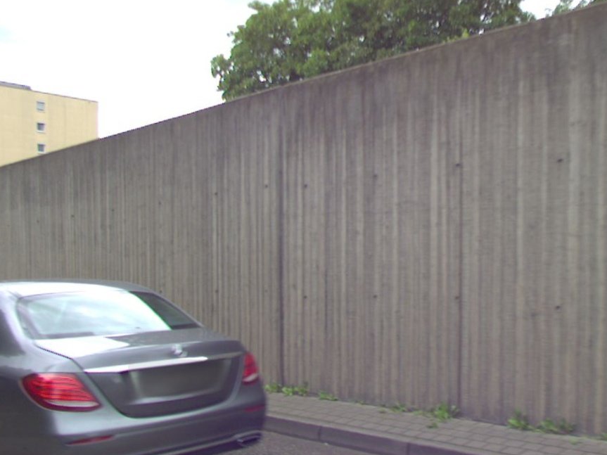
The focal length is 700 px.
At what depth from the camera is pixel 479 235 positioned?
5924 mm

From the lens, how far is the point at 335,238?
710 centimetres

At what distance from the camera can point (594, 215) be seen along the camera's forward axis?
520 centimetres

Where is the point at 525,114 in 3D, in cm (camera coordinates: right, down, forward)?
(181, -89, 560)

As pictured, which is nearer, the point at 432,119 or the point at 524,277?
the point at 524,277

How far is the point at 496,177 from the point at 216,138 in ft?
12.6

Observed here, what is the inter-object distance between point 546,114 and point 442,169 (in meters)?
1.07

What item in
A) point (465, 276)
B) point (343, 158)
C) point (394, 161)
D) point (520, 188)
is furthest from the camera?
point (343, 158)

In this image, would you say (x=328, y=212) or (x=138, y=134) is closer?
(x=328, y=212)

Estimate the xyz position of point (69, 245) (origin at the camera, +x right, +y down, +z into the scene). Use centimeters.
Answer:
(-361, 29, 1133)

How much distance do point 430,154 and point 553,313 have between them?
5.83 ft

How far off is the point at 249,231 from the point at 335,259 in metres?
1.39

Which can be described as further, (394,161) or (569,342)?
(394,161)

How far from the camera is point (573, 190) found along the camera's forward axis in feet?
17.6

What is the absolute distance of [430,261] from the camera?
6319mm

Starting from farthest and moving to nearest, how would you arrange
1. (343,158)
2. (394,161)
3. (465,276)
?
(343,158) > (394,161) > (465,276)

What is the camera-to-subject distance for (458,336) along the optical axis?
606 cm

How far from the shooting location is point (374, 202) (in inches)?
267

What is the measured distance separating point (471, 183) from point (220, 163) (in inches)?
138

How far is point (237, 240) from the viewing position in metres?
8.27

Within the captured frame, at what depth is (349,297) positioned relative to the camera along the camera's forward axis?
698cm

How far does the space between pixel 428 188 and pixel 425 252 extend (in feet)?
1.88

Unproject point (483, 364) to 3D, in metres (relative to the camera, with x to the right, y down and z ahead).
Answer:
(1.55, 1.14, 5.83)
